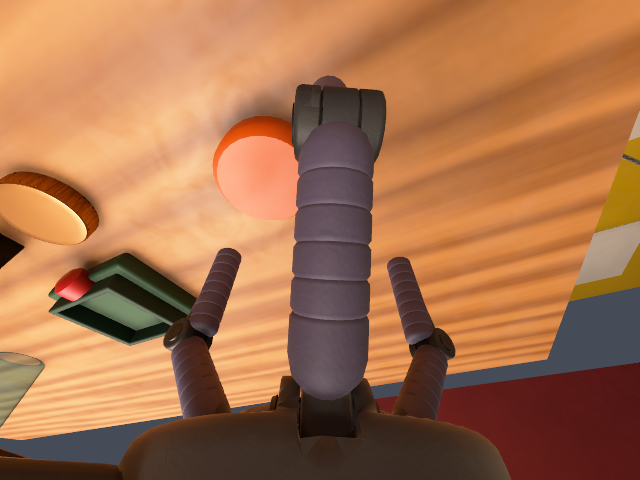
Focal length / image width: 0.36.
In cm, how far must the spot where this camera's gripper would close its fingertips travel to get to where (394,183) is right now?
8.4

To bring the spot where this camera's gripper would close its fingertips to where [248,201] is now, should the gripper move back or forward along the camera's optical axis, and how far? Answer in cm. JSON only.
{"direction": "forward", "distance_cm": 3.7}

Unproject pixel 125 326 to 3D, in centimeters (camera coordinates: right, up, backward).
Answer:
(-22.7, -10.1, -29.3)

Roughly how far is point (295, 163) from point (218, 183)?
0.169ft

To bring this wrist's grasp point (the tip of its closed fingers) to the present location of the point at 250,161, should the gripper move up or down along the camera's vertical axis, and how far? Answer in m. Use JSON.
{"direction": "up", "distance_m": 0.036}

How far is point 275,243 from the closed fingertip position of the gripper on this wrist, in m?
0.105

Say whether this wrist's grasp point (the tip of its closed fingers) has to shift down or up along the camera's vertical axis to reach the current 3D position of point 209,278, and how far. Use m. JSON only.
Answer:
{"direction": "down", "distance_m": 0.030}

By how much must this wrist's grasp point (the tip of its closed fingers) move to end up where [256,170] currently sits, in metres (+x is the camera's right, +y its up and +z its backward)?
(-0.038, 0.032, -0.021)

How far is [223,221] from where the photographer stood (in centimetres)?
20.9

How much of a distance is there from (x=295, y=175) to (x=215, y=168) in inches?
1.91

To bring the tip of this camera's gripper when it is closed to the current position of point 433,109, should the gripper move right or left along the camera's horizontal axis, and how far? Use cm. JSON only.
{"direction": "right", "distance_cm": 6.9}

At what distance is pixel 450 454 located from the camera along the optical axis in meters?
0.036

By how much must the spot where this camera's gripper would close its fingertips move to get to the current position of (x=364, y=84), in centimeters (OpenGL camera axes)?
(2.6, 7.7, -1.0)

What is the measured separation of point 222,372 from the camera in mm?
454

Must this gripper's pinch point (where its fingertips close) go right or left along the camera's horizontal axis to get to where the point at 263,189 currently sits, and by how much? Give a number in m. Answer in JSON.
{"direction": "left", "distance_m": 0.035}

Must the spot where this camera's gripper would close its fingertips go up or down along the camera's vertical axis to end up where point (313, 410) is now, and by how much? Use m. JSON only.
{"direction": "down", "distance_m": 0.037}

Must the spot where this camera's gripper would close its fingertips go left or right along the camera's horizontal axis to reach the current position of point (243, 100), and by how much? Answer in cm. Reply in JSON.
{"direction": "left", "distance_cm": 4.4}

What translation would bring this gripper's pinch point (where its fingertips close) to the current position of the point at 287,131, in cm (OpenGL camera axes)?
(-1.8, 5.1, -1.1)

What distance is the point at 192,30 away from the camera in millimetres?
124

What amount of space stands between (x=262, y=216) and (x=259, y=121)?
0.061 m
